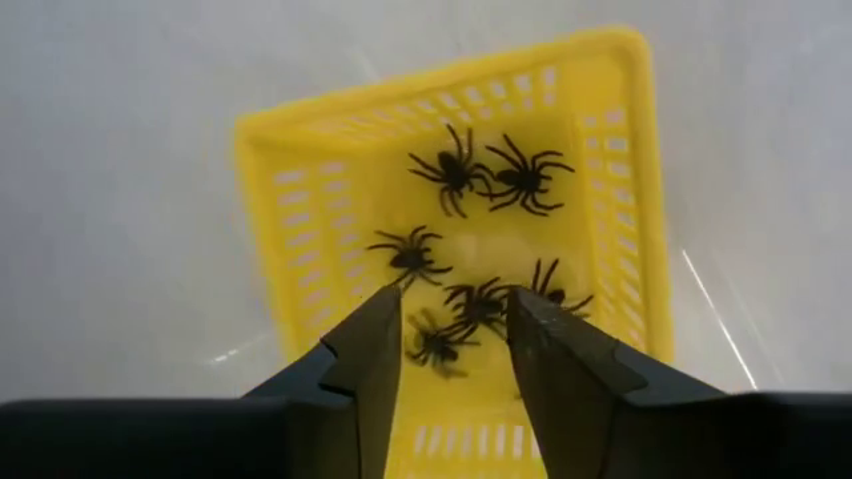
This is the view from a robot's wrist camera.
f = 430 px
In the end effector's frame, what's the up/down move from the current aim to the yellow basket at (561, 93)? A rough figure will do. 0.05 m up
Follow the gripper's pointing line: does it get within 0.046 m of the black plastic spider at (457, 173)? Yep
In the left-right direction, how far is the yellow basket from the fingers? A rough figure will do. 0.03 m to the right
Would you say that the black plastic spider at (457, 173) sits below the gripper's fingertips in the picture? Nope
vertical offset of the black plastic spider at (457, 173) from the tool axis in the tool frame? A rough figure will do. 0.02 m up
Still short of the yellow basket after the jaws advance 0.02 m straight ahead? Yep
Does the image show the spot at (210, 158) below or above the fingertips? Above
